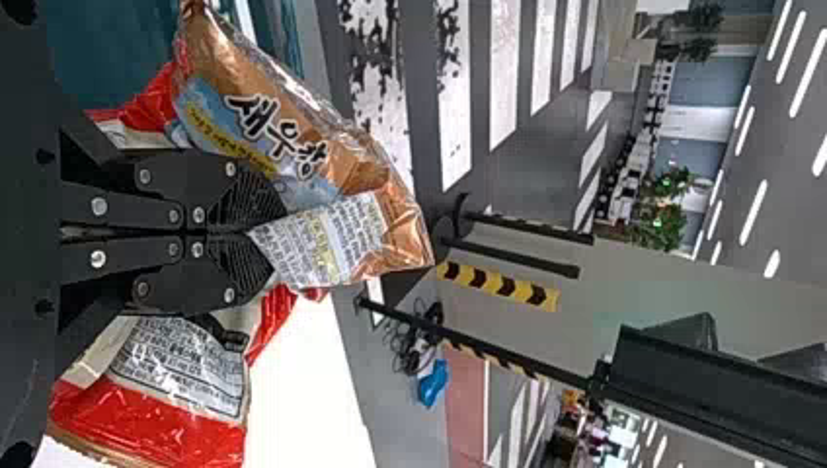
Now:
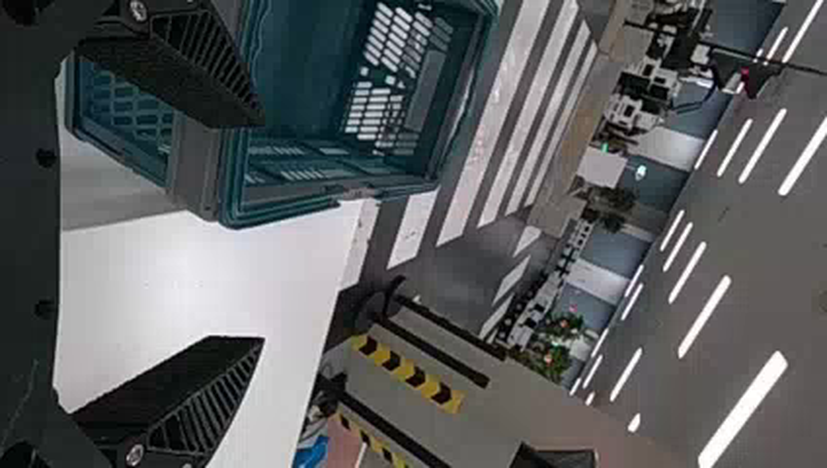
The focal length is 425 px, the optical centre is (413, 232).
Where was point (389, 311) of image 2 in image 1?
[461, 231]
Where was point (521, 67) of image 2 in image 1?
out of view
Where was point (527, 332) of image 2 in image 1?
[627, 202]
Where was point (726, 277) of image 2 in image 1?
out of view
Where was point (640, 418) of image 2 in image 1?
[780, 255]
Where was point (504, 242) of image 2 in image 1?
[570, 120]
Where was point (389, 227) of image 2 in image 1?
[428, 149]
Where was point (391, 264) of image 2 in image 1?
[446, 185]
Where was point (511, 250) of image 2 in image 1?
[582, 125]
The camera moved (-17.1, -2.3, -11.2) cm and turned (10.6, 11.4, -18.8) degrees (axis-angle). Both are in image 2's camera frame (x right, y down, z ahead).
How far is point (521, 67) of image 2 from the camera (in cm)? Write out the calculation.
In image 1: out of view, so can't triangulate
Estimated depth ≈ 330.1 cm
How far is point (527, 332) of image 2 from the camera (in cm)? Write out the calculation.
In image 1: (627, 202)
Lens distortion: small
Without the rotation = (627, 202) rotated by (-10.6, -11.4, 18.8) degrees = (519, 333)
Shift in x = 519 - 527 = -8 px, too small to triangulate
Estimated depth ≈ 942.8 cm
